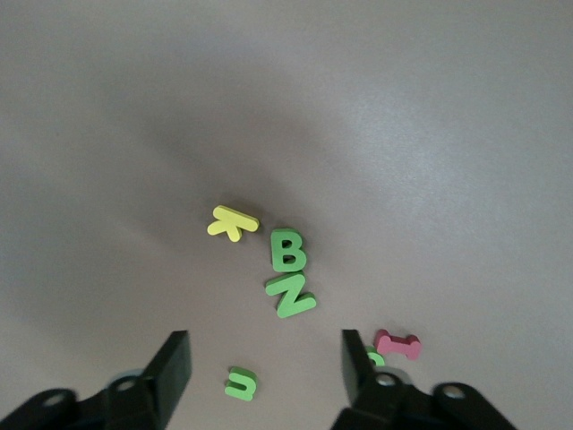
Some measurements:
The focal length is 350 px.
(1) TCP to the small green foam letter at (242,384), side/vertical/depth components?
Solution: 2.7 cm left / 9.6 cm down / 11.6 cm forward
